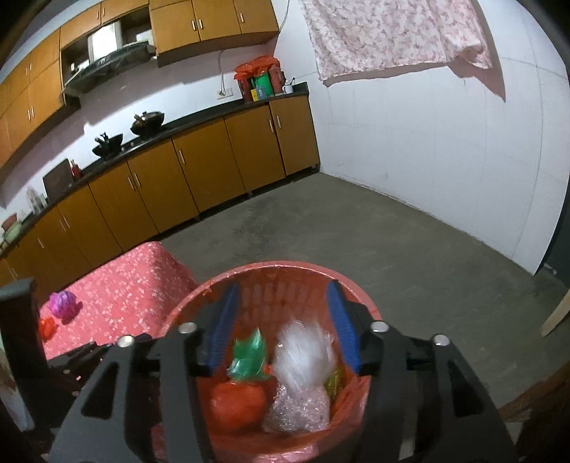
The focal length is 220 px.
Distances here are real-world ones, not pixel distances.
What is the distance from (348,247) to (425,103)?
0.868m

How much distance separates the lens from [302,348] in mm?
299

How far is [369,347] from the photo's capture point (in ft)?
0.217

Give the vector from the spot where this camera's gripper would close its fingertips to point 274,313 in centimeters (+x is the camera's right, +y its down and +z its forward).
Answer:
(-1.7, 10.4, 23.1)

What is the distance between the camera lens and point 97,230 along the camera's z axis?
126.4 centimetres

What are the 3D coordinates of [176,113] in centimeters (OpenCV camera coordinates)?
(-100.9, -111.6, 165.8)

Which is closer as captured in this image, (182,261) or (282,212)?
(182,261)

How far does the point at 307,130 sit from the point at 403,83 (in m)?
1.022

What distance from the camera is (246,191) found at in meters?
1.764

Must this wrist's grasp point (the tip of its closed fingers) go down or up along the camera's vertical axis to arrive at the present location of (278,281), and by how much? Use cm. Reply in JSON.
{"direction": "down", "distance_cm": 3.9}

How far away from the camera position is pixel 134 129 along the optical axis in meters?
1.306

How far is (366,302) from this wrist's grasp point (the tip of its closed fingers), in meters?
0.145

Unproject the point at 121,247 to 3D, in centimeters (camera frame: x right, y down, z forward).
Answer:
(-132.4, 12.3, 142.6)

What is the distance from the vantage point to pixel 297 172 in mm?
2023

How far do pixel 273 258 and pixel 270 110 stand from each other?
1.181 m

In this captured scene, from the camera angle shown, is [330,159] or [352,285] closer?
[352,285]

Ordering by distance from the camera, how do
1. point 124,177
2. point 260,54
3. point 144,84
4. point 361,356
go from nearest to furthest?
point 361,356 → point 124,177 → point 144,84 → point 260,54

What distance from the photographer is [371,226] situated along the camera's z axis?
1.156 metres

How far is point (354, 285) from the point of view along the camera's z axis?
10.13 inches

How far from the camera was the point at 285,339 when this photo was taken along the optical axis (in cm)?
32.2

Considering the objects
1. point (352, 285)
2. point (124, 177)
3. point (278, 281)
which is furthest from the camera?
point (124, 177)

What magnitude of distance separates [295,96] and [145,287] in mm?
1783

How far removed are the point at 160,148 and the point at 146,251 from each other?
1.208 meters

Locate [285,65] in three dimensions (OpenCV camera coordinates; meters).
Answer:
(0.021, -1.566, 1.613)

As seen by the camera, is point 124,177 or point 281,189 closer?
point 124,177

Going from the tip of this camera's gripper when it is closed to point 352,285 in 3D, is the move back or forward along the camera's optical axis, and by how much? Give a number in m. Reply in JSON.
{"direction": "forward", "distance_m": 0.130}

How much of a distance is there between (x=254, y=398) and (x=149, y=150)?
160.7cm
